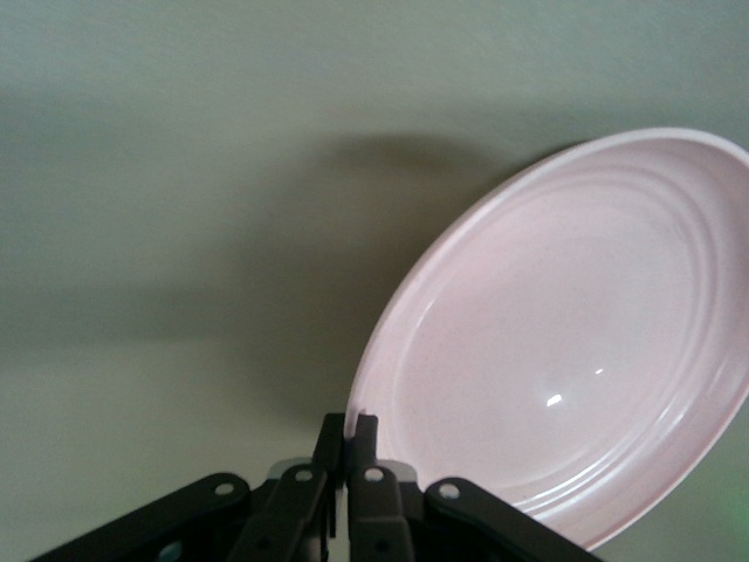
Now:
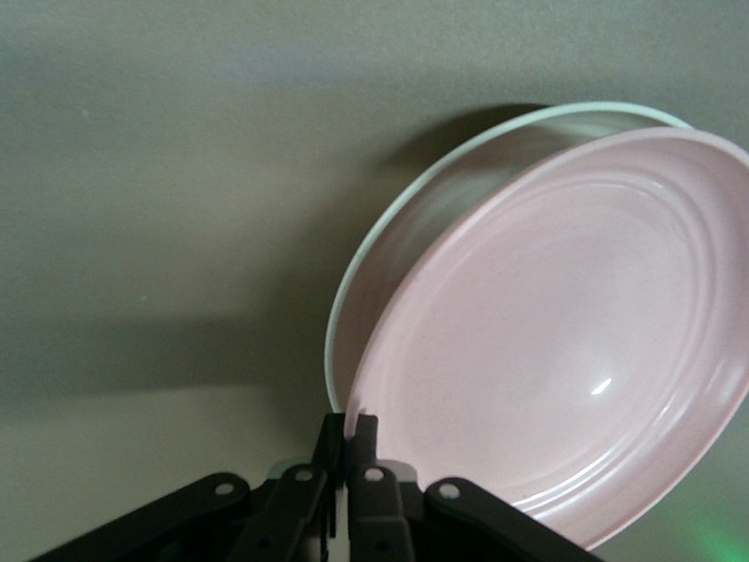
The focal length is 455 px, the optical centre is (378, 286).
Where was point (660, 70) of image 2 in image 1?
[699, 112]
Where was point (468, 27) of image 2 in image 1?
[566, 90]
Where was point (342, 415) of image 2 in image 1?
on the gripper
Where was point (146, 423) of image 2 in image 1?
[326, 364]
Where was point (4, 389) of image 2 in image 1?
[243, 335]
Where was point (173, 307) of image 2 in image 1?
[357, 279]
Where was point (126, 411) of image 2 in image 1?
[315, 355]
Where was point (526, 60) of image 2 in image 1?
[603, 109]
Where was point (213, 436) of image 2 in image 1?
hidden
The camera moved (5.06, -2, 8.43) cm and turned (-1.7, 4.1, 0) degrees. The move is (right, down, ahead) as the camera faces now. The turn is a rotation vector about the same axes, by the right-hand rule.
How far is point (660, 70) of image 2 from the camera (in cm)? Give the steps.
Match in image 1: (699, 112)
Lens distortion: small
Without the rotation = (699, 112) rotated by (1.7, -4.1, 0) degrees = (656, 105)
Parallax in y = 105 - 70 = 35 px
Pixels from centre = 105 - 286 = -181 px
Depth = (focal length * move down - pixels from centre * move ahead) / parallax = (455 * (-2) - (-181) * 8.43) / 35 = (-910 - (-1525.83)) / 35 = 615.83 / 35 = 17.6 cm
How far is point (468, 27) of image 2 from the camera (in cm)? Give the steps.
Match in image 1: (566, 90)
Lens distortion: small
Without the rotation = (566, 90) rotated by (1.7, -4.1, 0) degrees = (531, 79)
Parallax in x = 531 - 468 = 63 px
Pixels from centre = 531 - 378 = 153 px
Depth = (focal length * move right - pixels from centre * move ahead) / parallax = (455 * 5.06 - 153 * 8.43) / 63 = (2302.3 - 1289.79) / 63 = 1012.51 / 63 = 16.1 cm
